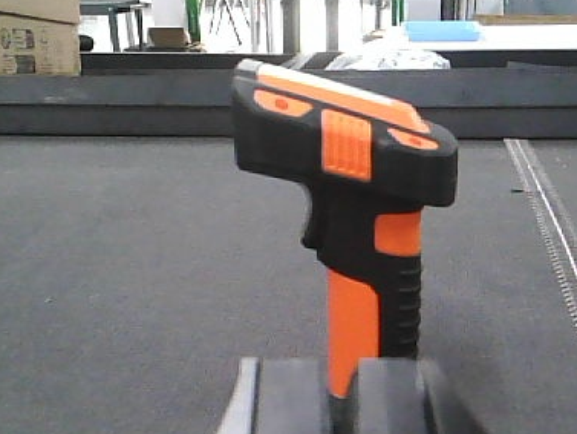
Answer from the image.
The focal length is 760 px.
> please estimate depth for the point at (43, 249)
Looks like 64.7 centimetres.
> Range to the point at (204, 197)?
The point at (204, 197) sits about 75.6 centimetres away.
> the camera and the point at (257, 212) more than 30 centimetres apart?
yes
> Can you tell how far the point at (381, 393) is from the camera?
It's about 10.7 centimetres away.
